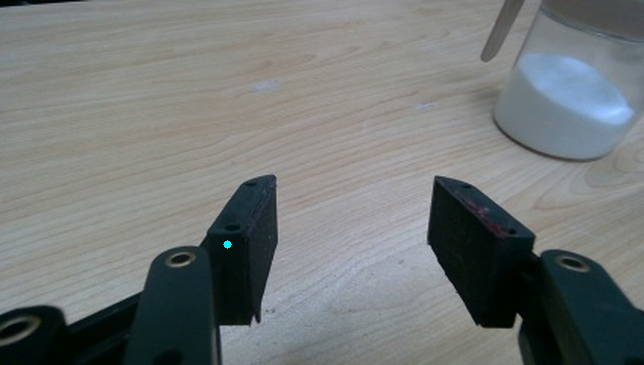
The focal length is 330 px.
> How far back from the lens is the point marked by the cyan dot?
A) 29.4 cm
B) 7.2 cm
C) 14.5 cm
B
